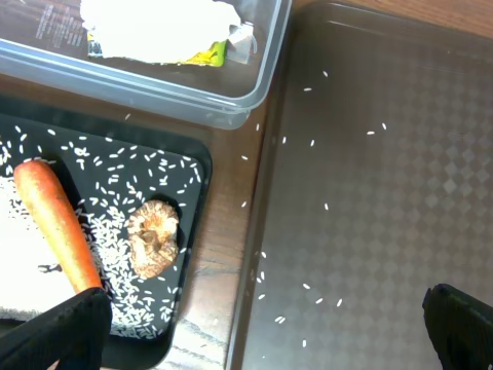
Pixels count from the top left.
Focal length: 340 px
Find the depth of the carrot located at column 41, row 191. 266 mm
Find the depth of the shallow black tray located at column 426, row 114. 340 mm
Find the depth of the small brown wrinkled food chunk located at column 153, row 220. 282 mm
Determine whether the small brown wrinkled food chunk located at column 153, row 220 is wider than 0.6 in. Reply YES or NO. YES
